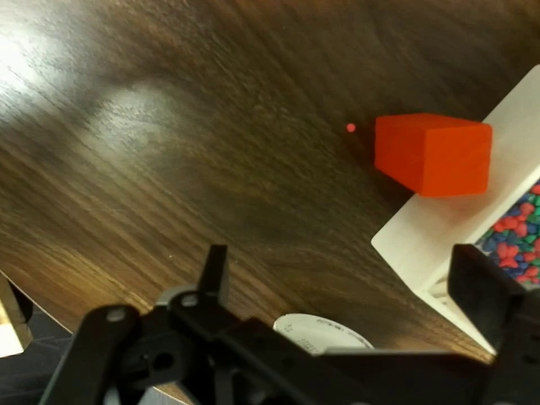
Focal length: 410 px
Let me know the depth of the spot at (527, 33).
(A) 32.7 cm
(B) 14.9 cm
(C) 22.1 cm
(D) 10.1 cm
C
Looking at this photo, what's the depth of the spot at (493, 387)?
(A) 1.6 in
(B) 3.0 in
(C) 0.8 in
B
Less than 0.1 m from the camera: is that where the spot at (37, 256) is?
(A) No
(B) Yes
A
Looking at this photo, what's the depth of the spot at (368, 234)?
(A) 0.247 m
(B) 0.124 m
A
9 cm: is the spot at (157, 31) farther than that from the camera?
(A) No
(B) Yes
B
